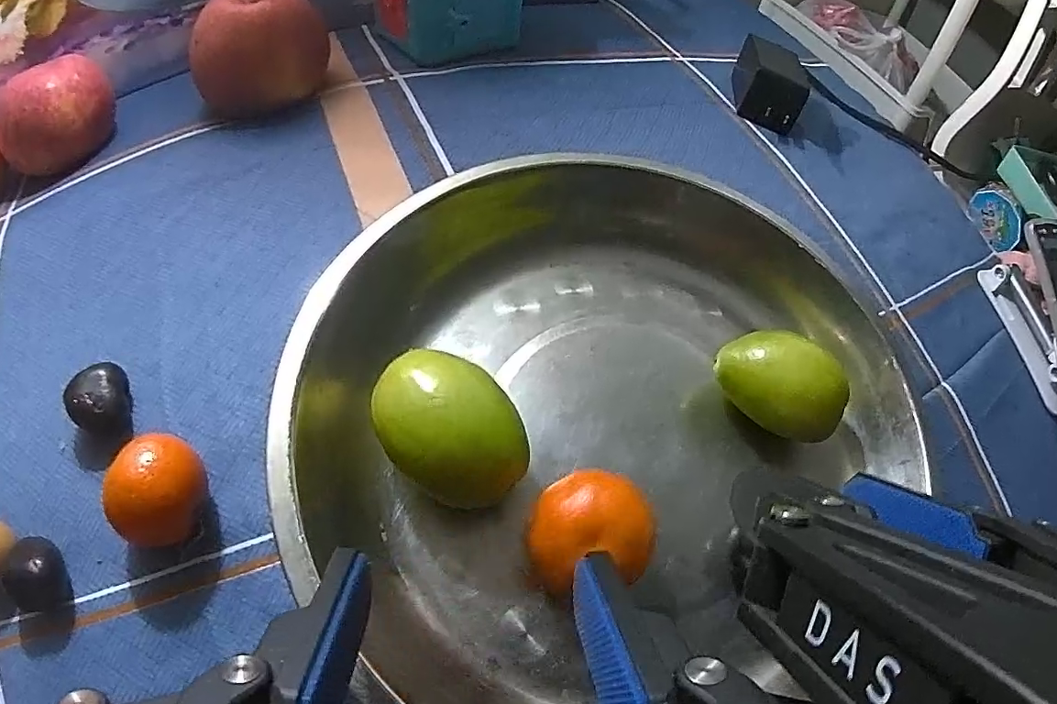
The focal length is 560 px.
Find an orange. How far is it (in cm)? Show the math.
Position in the image: (586, 511)
Edges: (527, 542), (652, 516)
Size in pixels = √((652 - 527)² + (542 - 516)²) = 128 px
Actual size ≈ 3.7 cm
Depth = focal length · actual size / size in pixels = 560 · 3.7 / 128 = 16.2 cm
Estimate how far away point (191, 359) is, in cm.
19.7
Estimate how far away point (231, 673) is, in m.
0.074
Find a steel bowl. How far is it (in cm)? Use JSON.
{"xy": [596, 283], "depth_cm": 22.0}
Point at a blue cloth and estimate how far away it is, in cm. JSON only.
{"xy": [173, 258], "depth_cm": 21.6}
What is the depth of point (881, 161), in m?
0.294
